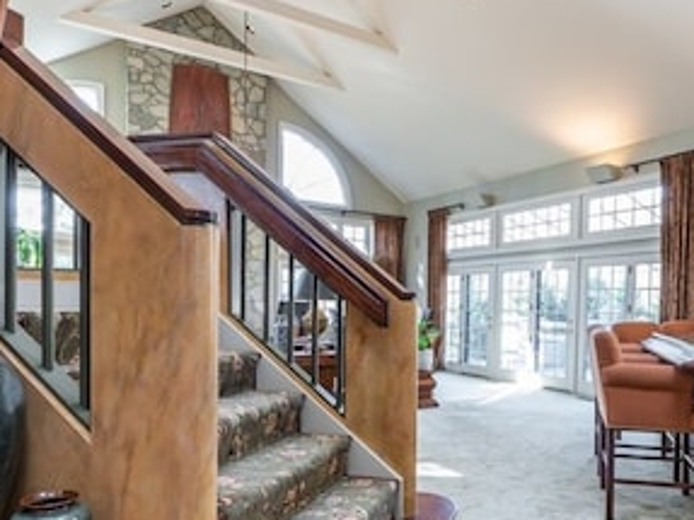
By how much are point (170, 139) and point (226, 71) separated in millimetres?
6992

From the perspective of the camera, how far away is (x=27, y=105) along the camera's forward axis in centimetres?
186

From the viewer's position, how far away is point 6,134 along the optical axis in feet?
6.16

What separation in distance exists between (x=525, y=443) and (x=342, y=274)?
113 inches

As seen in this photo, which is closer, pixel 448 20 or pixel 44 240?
pixel 44 240

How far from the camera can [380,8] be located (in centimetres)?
708

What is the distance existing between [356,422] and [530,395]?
203 inches

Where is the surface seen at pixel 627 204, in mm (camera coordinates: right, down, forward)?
(3318, -649, 6800)

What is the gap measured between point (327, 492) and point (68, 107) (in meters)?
1.57

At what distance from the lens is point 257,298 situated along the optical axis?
7.66 m

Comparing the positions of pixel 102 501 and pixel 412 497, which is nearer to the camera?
pixel 102 501

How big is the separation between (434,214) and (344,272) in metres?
7.62

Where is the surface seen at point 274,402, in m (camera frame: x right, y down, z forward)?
(-0.28, 0.60, 2.56)

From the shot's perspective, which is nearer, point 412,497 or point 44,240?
point 44,240

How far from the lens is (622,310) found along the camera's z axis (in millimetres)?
6858

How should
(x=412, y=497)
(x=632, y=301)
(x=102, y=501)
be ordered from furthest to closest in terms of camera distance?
(x=632, y=301), (x=412, y=497), (x=102, y=501)

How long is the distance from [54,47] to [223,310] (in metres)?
6.77

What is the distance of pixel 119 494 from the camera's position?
1.63 meters

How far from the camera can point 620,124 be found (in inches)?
254

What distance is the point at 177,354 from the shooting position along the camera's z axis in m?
1.59

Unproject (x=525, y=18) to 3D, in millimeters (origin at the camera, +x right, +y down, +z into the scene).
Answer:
(1733, -2264, 5781)

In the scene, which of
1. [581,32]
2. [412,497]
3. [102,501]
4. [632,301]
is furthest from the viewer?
[632,301]

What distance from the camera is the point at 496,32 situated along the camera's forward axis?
618 cm
